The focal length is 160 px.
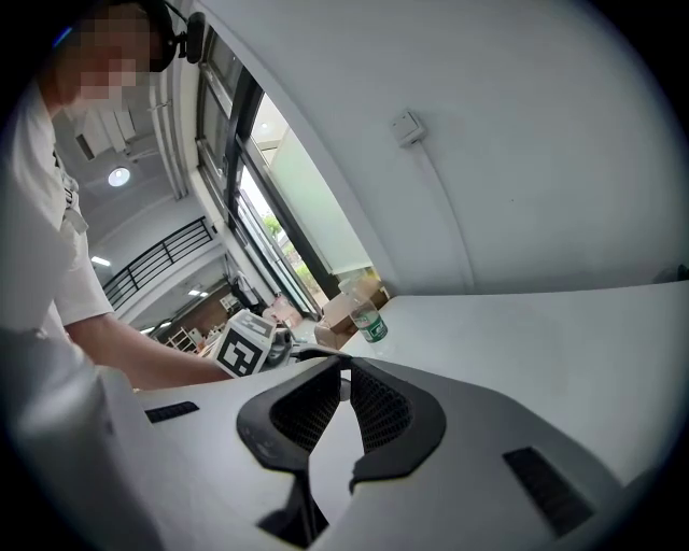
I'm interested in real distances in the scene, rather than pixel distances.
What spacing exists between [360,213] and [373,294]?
317 mm

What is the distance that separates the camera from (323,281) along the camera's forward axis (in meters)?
1.562

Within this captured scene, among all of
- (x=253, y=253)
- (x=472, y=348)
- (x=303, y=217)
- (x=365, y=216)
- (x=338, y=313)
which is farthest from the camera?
(x=253, y=253)

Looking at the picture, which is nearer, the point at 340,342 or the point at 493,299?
the point at 493,299

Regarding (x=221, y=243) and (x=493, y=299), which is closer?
(x=493, y=299)

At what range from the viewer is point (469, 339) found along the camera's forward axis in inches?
11.44

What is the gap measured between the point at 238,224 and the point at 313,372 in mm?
3143

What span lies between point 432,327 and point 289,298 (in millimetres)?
2650

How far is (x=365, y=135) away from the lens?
41.3 centimetres

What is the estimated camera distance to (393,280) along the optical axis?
2.192ft

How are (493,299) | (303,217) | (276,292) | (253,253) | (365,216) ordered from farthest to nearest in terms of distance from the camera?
1. (276,292)
2. (253,253)
3. (303,217)
4. (365,216)
5. (493,299)

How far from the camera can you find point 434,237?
1.568 feet

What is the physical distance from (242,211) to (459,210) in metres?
2.609

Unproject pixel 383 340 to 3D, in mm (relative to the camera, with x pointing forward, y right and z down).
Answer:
(375, 89, 155)

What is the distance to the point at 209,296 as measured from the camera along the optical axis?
10.494 feet

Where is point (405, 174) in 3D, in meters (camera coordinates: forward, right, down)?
(0.425, 0.173, -0.304)

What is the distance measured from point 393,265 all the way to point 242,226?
2770mm

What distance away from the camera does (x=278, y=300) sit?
9.312 ft

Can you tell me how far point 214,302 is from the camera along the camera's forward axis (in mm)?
3268

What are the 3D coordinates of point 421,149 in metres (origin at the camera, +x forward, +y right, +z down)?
(0.352, 0.201, -0.346)

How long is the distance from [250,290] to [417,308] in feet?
10.655

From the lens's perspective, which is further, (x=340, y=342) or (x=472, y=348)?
(x=340, y=342)

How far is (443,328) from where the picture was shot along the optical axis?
14.37 inches
